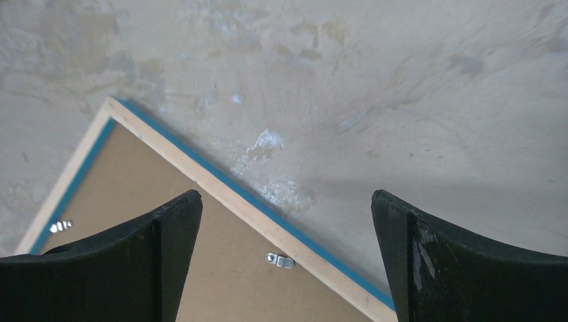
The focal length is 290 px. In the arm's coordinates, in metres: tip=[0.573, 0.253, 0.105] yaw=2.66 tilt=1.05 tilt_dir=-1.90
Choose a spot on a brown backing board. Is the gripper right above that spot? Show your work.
Brown backing board: at (239, 288)
Spot straight below the gripper: (315, 199)
Error right in the image ≈ -0.064 m
Error up in the image ≈ -0.073 m
Image right, in the arm's axes = (cos(yaw), sin(yaw)) = (cos(2.66), sin(2.66)) = (-0.886, 0.463)
Image up, in the arm's axes = (-sin(yaw), cos(yaw)) = (-0.463, -0.886)
Move = error right * image right + error up * image up = -0.064 * (-0.886, 0.463) + (-0.073) * (-0.463, -0.886) = (0.091, 0.035) m
New position = tip + move = (0.573, 0.253) + (0.091, 0.035) = (0.664, 0.288) m
Length of the move = sqrt(0.091^2 + 0.035^2) = 0.097 m
Lined up (within 0.02 m)? 0.097 >= 0.02, so no
